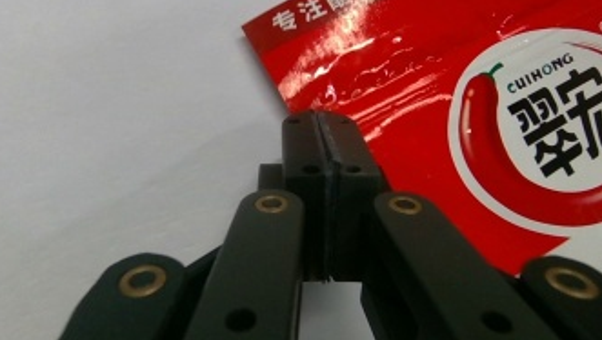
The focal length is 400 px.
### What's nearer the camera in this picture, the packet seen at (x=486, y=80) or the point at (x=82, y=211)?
point at (x=82, y=211)

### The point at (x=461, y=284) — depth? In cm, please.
5.9

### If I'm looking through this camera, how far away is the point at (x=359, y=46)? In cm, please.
15.8

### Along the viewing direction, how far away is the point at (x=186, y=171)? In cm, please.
13.9

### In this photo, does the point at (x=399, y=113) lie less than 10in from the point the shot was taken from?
yes

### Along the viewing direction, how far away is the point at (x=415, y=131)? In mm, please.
156

